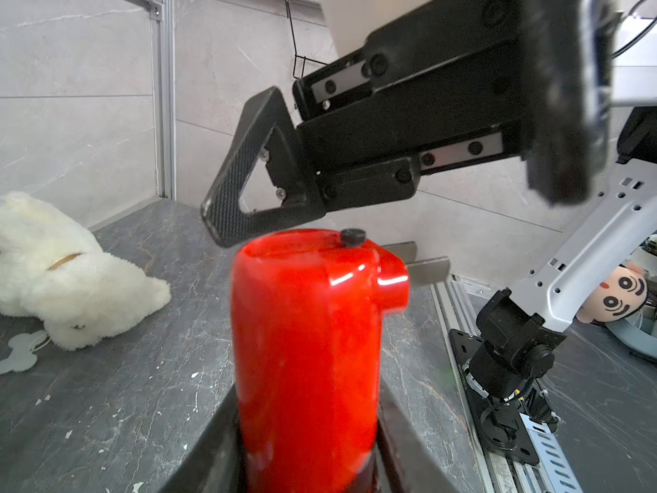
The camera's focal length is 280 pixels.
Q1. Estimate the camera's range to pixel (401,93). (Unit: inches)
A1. About 4.5 in

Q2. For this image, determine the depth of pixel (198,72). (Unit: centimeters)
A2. About 63.8 cm

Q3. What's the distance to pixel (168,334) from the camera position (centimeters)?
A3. About 38.8 cm

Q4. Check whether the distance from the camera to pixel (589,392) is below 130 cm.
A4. Yes

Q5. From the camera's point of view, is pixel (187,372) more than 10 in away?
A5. Yes

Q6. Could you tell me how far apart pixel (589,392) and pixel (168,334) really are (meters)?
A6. About 0.716 m

